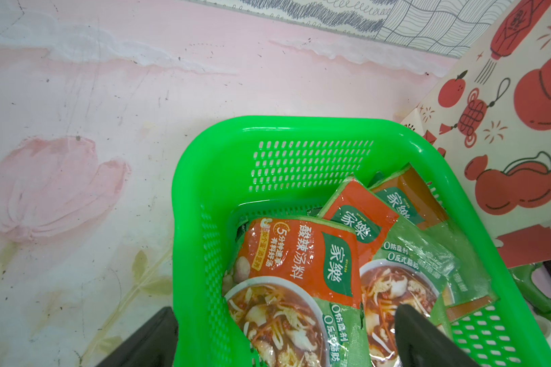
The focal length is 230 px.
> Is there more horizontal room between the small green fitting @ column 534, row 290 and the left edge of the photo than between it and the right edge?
yes
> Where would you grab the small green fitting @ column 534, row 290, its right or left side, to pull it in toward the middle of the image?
left
